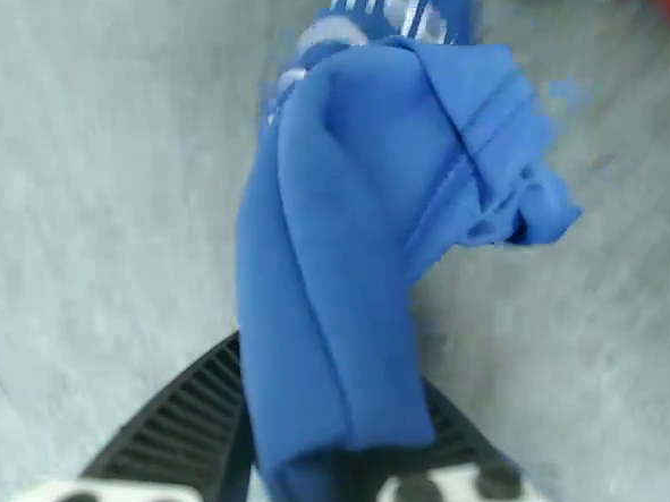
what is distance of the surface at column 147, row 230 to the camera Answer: 26.2 cm.
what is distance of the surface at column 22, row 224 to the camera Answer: 27.3 cm.
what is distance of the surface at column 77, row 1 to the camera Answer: 24.8 cm.
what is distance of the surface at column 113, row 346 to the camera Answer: 28.0 cm.
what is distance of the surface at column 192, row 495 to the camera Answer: 7.4 cm.
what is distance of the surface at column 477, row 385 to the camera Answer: 25.3 cm.
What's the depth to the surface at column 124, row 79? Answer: 24.9 cm.
